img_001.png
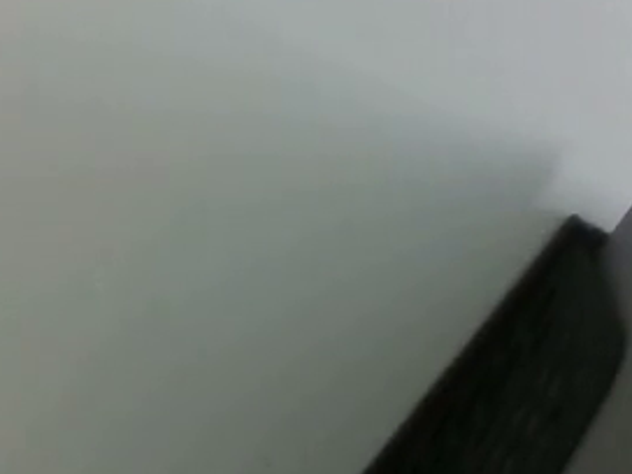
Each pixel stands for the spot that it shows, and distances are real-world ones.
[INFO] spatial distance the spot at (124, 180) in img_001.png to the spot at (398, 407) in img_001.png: 162mm.
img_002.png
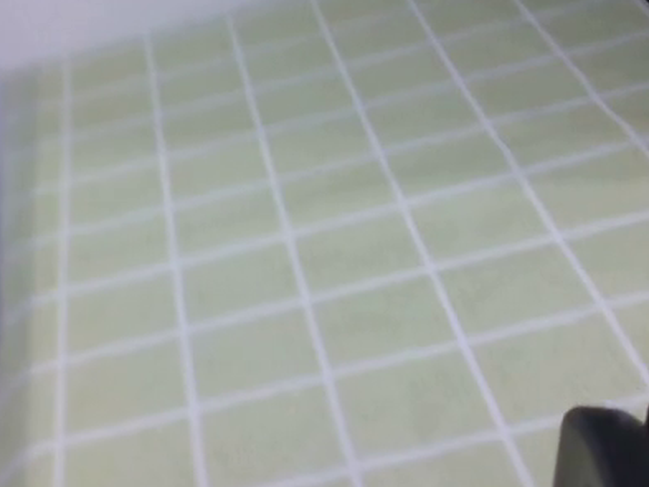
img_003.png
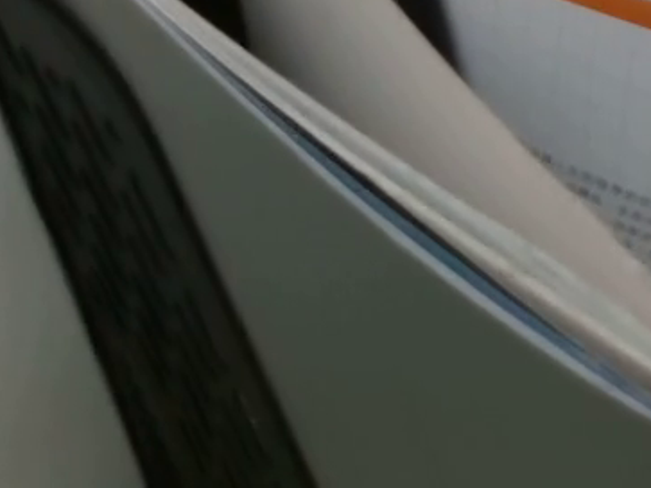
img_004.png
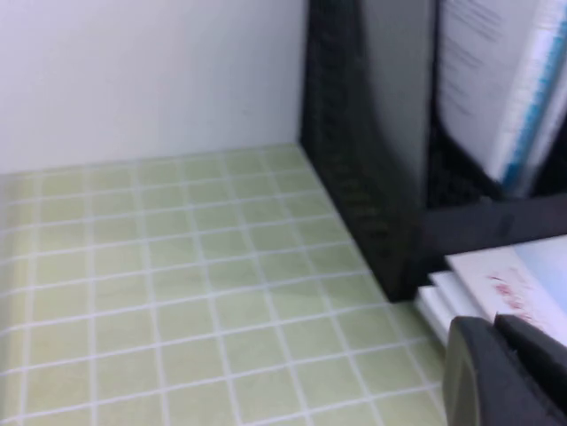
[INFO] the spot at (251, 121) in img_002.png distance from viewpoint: 491mm.
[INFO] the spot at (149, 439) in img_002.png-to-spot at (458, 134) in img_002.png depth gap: 106mm.
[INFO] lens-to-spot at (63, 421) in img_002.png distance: 359mm.
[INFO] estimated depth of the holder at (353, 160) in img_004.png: 520mm.
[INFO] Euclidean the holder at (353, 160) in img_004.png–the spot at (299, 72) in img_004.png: 156mm.
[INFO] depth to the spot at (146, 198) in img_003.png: 297mm.
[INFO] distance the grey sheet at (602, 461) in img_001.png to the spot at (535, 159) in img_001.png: 126mm.
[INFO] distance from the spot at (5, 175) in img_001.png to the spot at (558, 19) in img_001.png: 218mm.
